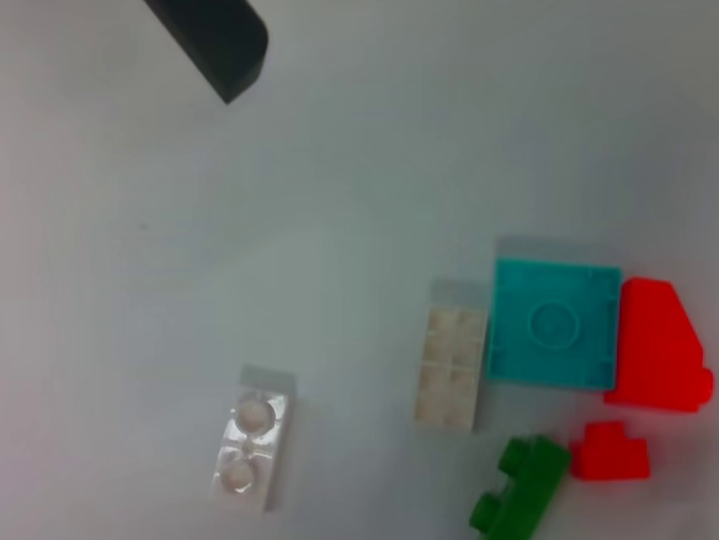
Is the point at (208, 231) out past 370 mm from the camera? No.
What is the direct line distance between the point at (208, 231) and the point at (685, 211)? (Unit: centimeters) 13.0
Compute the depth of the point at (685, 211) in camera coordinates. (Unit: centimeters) 20.0
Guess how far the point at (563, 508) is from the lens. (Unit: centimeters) 18.9
